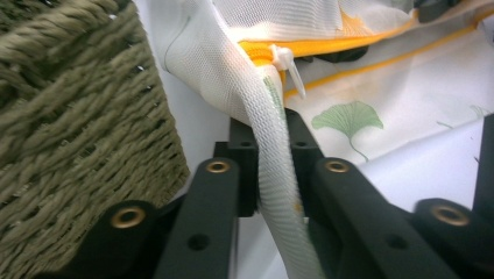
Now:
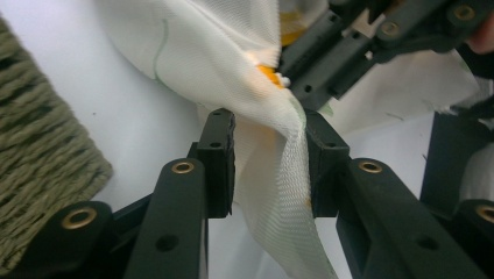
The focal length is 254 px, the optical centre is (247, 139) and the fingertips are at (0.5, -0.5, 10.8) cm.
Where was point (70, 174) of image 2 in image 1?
[164, 175]
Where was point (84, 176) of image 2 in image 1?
[172, 176]
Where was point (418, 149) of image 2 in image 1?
[470, 152]
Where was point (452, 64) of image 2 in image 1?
out of view
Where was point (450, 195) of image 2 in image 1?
out of view
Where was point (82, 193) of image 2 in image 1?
[169, 191]
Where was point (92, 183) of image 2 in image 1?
[176, 182]
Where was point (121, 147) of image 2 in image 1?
[195, 152]
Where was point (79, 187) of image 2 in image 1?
[168, 186]
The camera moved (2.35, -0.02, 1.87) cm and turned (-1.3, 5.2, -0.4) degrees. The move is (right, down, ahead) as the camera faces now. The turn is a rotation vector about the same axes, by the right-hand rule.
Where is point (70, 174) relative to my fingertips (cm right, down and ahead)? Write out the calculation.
Match in image 1: (164, 175)
Lens distortion: small
Corrected for the turn = (164, 175) rotated by (1.3, -5.2, 0.4) degrees = (138, 170)
Shift in x = 138 − 70 = 68 px
Pixels from centre = 138 − 247 = -109 px
Depth = (focal length × move right − pixels from centre × move ahead) ÷ shift = (254 × 2.35 − (-109) × 1.87) ÷ 68 = (596.9 − (-203.83)) ÷ 68 = 800.73 ÷ 68 = 11.8 cm
Right of the camera = (x − centre x) × depth ÷ focal length = (70 − 247) × 11.8 ÷ 254 = -8.2 cm
Down from the camera = (y − centre y) × depth ÷ focal length = (174 − 139) × 11.8 ÷ 254 = 1.6 cm
Offset = (right, down, depth) − fingertips = (-8.2, 1.6, 11.8) − (0.5, -0.5, 10.8) = (-8.7, 2.1, 1.0) cm
Is that point where the fingertips would close? no
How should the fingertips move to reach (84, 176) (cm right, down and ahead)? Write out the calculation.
Match in image 1: (172, 176)
Lens distortion: small
Corrected for the turn = (172, 176) rotated by (1.3, -5.2, 0.4) degrees = (146, 171)
Shift in x = 146 − 84 = 62 px
Pixels from centre = 146 − 247 = -101 px
Depth = (focal length × move right − pixels from centre × move ahead) ÷ shift = (254 × 2.35 − (-101) × 1.87) ÷ 62 = (596.9 − (-188.87)) ÷ 62 = 785.77 ÷ 62 = 12.7 cm
Right of the camera = (x − centre x) × depth ÷ focal length = (84 − 247) × 12.7 ÷ 254 = -8.2 cm
Down from the camera = (y − centre y) × depth ÷ focal length = (176 − 139) × 12.7 ÷ 254 = 1.8 cm
Offset = (right, down, depth) − fingertips = (-8.2, 1.8, 12.7) − (0.5, -0.5, 10.8) = (-8.7, 2.3, 1.9) cm
Is that point where the fingertips would close? no
